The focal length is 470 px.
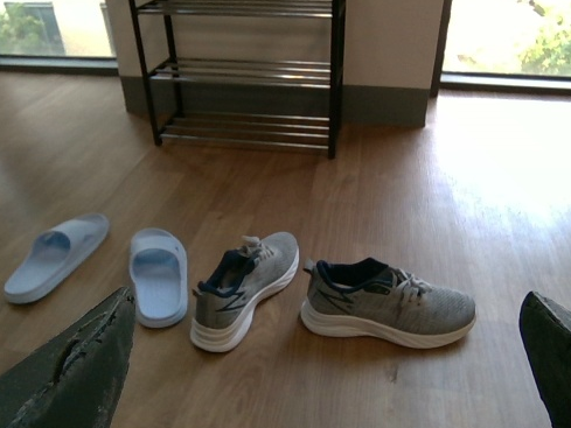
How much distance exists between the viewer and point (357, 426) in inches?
24.47

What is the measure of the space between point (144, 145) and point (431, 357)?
95.0cm

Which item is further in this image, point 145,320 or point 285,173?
point 285,173

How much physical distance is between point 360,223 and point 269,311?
0.303 meters

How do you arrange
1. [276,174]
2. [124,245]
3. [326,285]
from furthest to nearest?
[276,174] > [124,245] > [326,285]

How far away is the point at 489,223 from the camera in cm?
96.8

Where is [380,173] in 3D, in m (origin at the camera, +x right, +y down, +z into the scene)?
(0.235, -0.102, 1.149)

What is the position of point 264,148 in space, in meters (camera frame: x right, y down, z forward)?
(-0.057, -0.179, 1.269)

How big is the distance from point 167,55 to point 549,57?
53.70 inches

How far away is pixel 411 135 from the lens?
1317 mm

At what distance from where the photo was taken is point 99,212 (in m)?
1.025

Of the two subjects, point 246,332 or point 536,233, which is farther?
point 536,233

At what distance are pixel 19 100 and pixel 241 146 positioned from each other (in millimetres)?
899

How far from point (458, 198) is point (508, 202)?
4.30 inches

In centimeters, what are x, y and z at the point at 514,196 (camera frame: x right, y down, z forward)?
(52.2, -4.0, 105.0)

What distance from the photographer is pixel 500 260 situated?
2.853ft

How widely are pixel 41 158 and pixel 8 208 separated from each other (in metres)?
0.247

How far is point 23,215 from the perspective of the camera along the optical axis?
1019 mm

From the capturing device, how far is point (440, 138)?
4.290ft

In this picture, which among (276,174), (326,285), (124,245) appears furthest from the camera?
(276,174)

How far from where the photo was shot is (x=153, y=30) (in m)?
1.326

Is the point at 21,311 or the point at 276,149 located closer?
the point at 21,311

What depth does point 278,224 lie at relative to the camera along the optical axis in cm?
97.6
